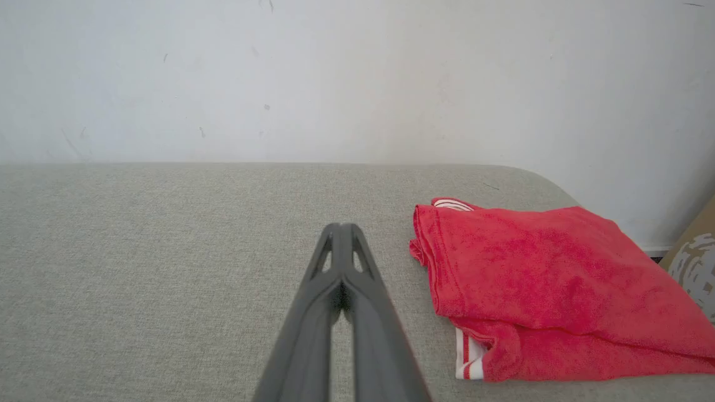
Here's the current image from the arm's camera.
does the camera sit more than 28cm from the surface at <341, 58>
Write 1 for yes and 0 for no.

1

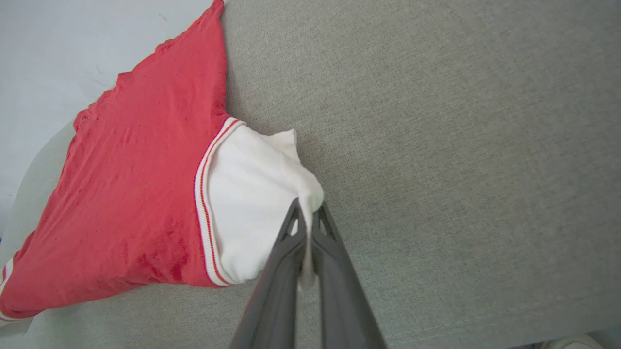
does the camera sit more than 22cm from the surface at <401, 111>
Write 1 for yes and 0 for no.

0

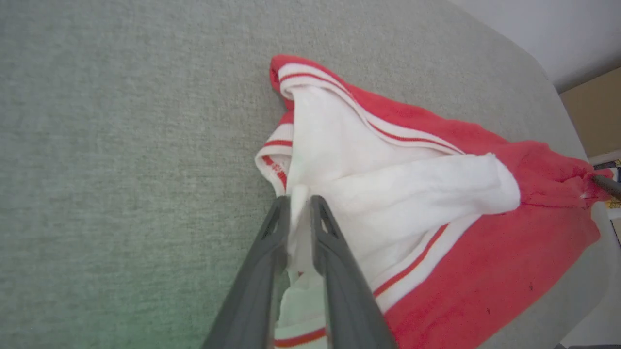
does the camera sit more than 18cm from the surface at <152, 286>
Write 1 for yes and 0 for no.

0

